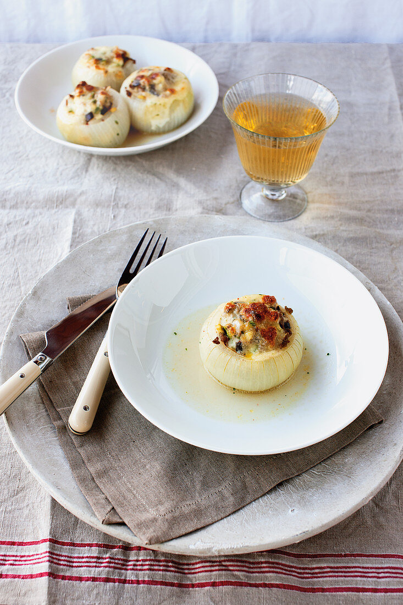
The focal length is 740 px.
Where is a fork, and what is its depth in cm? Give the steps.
Position in the image: (101, 357)
Edges: (76, 434), (154, 232)
Apparent span = sqrt((154 - 76)^2 + (434 - 232)^2) = 217 px
Physical span ≈ 16.7 cm
Distance = focal length * physical span / apparent span = 740 * 16.7 / 217 = 56.9 cm
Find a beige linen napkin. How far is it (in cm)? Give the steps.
Position in the image: (159, 458)
Edges: (45, 405), (268, 490)
Apparent span = sqrt((268 - 45)^2 + (490 - 405)^2) = 239 px
Physical span ≈ 17.5 cm
Distance = focal length * physical span / apparent span = 740 * 17.5 / 239 = 54.2 cm
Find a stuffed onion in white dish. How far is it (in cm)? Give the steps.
Position in the image: (251, 343)
Edges: (199, 348), (302, 339)
Apparent span = sqrt((302 - 199)^2 + (348 - 339)^2) = 103 px
Physical span ≈ 7.9 cm
Distance = focal length * physical span / apparent span = 740 * 7.9 / 103 = 56.8 cm
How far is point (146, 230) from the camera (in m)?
0.706
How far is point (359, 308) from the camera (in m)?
0.594
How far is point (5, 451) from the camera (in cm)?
59.8
